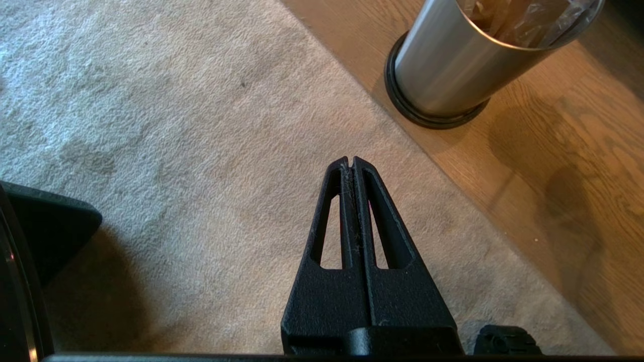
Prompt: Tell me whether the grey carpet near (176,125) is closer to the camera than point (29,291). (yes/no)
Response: no

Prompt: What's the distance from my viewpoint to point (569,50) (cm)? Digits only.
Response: 71.1

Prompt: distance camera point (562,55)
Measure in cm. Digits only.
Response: 70.7

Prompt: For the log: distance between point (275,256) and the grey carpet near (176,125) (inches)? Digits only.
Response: 13.4

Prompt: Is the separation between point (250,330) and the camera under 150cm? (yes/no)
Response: yes

